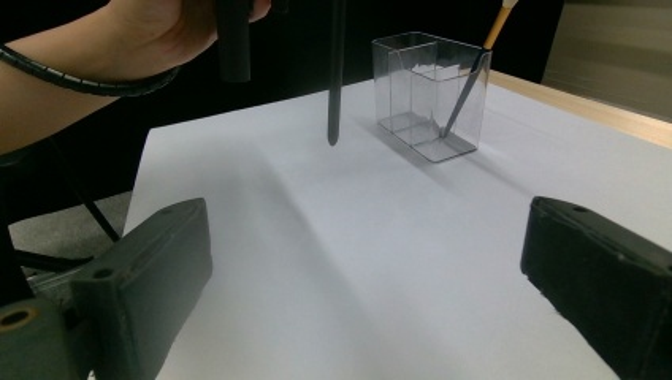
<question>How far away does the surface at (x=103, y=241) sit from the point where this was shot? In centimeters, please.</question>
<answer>~139.5 centimeters</answer>
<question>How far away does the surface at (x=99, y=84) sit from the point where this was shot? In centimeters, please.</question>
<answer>~25.7 centimeters</answer>
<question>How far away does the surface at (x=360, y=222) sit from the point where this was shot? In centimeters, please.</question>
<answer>~28.6 centimeters</answer>
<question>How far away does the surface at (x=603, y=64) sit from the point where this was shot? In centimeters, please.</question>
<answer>~131.1 centimeters</answer>
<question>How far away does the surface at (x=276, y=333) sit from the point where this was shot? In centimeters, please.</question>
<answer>~21.0 centimeters</answer>
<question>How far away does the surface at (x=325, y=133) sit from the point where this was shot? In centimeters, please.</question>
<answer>~43.5 centimeters</answer>
